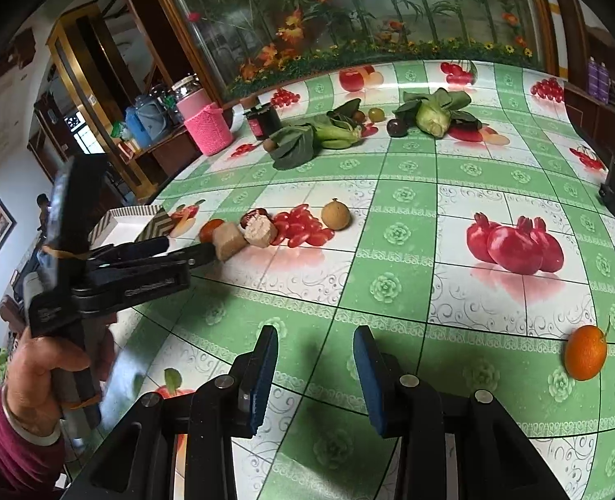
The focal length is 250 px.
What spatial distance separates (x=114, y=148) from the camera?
1.610 meters

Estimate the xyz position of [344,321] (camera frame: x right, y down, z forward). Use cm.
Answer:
(2.3, 4.5, 15.4)

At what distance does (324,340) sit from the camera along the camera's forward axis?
5.88 inches

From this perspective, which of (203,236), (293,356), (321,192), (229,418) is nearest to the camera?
(229,418)

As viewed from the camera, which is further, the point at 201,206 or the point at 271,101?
the point at 271,101

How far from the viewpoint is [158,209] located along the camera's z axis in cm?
31.2

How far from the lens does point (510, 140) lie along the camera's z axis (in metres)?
0.234

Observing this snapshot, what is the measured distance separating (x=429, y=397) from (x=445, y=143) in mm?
297

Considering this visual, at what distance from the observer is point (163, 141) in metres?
1.341

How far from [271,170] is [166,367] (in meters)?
0.271

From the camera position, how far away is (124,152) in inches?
61.22

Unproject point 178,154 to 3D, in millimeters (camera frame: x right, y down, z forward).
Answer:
(-838, -634, 1421)

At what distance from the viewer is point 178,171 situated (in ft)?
1.665

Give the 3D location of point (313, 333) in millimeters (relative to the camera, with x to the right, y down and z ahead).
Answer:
(4, 53, 155)

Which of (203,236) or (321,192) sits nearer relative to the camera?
(203,236)

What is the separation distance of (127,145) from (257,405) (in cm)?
221.0

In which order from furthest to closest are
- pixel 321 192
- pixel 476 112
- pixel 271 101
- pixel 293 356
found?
pixel 271 101, pixel 476 112, pixel 321 192, pixel 293 356

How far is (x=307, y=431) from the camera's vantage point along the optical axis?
0.367ft

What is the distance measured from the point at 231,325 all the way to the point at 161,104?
1751mm

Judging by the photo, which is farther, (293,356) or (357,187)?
(357,187)

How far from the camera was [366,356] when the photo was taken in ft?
0.299

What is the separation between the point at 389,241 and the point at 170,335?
0.200 m

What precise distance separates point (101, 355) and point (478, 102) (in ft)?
2.012
